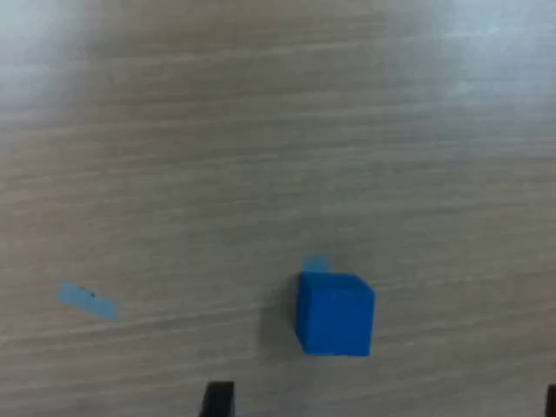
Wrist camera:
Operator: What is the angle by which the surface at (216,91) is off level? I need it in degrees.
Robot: 0
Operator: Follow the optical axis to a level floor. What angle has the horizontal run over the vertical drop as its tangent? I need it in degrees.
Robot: 11
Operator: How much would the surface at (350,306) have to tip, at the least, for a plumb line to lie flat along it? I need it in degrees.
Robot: 86
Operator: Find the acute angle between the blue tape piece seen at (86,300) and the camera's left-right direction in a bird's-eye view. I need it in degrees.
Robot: 26
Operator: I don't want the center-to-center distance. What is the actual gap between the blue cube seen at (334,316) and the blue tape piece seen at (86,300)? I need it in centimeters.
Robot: 7
